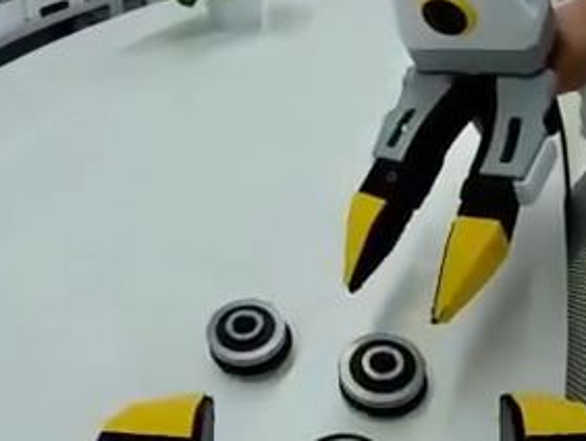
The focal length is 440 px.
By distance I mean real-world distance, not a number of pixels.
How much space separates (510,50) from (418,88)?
6.2 centimetres

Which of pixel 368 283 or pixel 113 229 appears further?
pixel 113 229

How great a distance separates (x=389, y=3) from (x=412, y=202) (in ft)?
3.14

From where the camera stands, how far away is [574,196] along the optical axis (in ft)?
1.02

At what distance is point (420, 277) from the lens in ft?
0.86

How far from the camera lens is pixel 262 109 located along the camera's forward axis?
0.49 metres

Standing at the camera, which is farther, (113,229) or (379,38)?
(379,38)

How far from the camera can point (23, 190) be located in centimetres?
39.3

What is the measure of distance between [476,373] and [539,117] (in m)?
0.13

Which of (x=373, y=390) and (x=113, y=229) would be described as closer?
(x=373, y=390)

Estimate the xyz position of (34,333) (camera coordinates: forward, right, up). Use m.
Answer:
(0.247, -0.173, -0.074)

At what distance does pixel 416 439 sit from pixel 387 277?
0.11m

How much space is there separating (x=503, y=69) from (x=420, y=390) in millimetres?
165

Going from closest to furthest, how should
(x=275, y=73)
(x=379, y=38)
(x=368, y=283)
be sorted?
(x=368, y=283) → (x=275, y=73) → (x=379, y=38)

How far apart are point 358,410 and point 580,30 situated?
0.26m

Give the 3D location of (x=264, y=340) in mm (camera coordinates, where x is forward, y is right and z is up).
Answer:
(215, -15, -59)

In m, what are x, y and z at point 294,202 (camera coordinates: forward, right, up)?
(0.337, 0.001, 0.013)

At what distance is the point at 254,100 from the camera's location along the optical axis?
509mm

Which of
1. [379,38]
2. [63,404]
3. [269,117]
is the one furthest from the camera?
[379,38]

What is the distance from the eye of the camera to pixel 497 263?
6.92 inches

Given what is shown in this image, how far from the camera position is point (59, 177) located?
0.41m

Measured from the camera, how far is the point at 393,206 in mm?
215

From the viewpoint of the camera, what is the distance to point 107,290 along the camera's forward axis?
277 millimetres
